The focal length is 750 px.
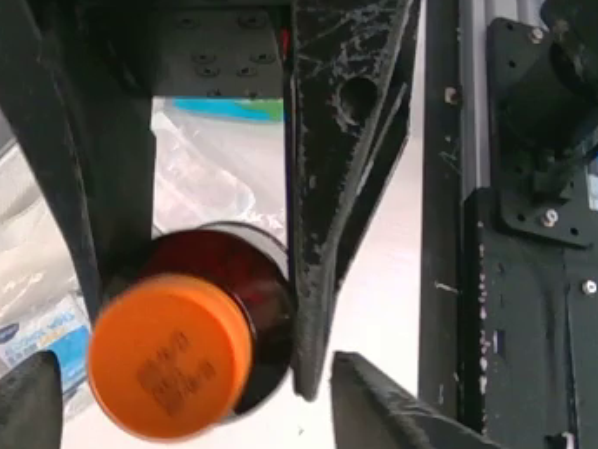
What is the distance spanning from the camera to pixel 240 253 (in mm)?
161

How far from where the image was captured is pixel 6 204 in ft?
1.206

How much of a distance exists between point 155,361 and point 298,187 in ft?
0.158

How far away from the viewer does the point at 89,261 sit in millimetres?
170

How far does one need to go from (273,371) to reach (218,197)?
0.310 m

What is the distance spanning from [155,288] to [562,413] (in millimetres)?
397

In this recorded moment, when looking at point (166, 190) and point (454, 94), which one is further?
point (454, 94)

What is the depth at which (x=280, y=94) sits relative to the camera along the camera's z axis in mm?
200

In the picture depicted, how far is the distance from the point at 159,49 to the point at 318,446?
0.287 m

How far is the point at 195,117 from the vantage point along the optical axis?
0.493m

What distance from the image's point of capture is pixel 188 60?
0.606 ft

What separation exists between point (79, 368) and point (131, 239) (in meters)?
0.217

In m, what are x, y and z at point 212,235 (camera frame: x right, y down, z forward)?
(-0.020, 0.003, 0.167)

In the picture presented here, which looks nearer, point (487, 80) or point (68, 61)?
point (68, 61)

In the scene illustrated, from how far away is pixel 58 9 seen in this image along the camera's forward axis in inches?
5.75

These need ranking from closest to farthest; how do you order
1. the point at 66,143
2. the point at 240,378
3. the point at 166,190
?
the point at 240,378 < the point at 66,143 < the point at 166,190

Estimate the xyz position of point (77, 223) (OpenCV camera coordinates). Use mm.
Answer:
(-51, 0, 166)

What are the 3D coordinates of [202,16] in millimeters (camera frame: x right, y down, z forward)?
(-22, -45, 167)

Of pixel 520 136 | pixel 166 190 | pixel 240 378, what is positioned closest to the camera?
pixel 240 378

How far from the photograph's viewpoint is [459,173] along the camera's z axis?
1.806 feet

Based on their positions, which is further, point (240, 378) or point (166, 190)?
point (166, 190)

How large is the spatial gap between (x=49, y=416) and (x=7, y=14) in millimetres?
74

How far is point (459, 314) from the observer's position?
49.1 cm
